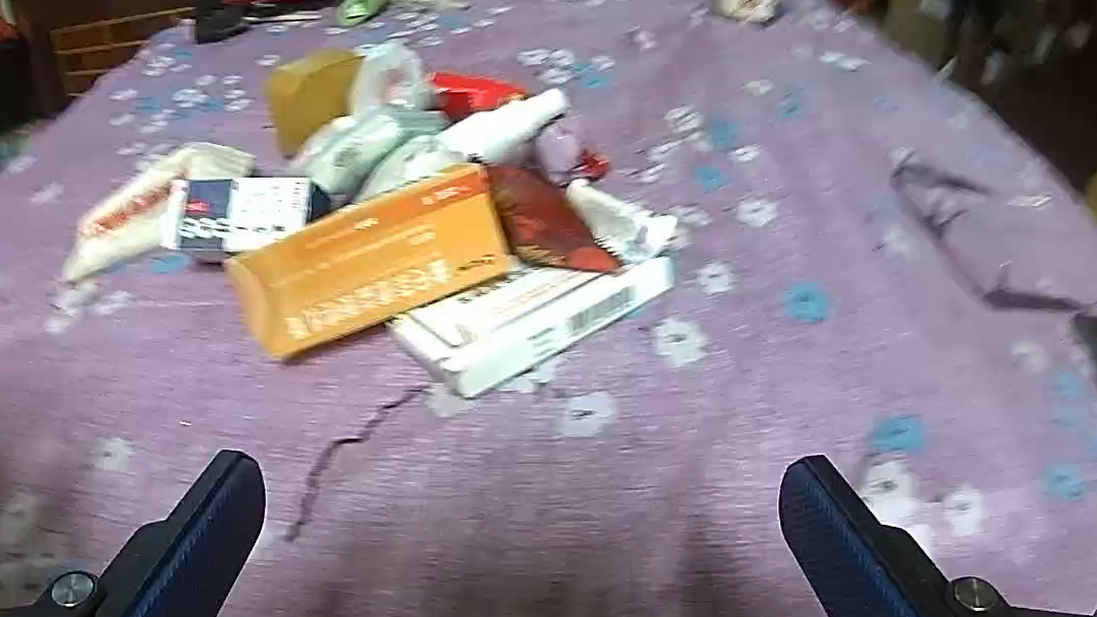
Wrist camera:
In real life, the cardboard box near column 422, row 243 is about 4.2 inches long.
The cardboard box near column 422, row 243 measures 1.9 inches across.
The cardboard box near column 422, row 243 has a depth from the camera of 9.6 inches.
